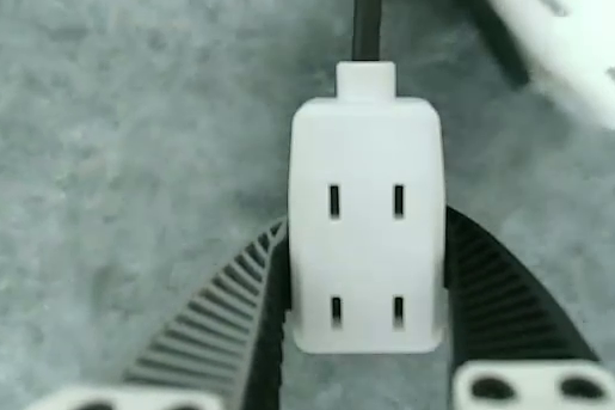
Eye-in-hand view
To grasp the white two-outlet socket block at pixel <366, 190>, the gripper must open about 3.0 cm.
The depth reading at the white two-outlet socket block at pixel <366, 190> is 10.2 cm.
